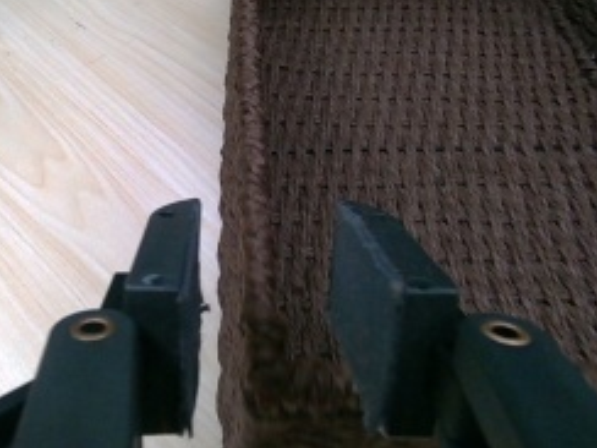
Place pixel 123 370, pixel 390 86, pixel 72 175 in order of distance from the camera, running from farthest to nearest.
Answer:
pixel 390 86 → pixel 72 175 → pixel 123 370

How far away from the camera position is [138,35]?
0.372 metres

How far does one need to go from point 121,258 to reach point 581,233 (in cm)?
23.3

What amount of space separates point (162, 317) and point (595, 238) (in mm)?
274

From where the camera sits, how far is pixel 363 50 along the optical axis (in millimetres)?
360

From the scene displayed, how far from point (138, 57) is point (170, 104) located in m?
0.055

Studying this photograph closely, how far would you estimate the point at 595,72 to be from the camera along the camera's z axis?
0.364 m

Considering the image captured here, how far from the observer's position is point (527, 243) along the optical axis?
0.937 feet

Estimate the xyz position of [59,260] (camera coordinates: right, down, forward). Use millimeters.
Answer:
(-122, 19, 258)

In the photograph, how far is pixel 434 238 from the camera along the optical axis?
0.280m

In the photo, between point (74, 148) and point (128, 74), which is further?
point (128, 74)

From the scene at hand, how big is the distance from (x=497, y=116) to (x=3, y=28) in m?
0.347

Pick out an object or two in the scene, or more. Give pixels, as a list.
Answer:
- basket wall [245,167]

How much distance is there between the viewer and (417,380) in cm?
7.9

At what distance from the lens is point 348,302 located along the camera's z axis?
95 mm

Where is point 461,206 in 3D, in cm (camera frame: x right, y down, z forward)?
(8.4, -0.9, 29.5)

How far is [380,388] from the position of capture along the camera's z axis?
8.1 centimetres

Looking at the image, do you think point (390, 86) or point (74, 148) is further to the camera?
point (390, 86)
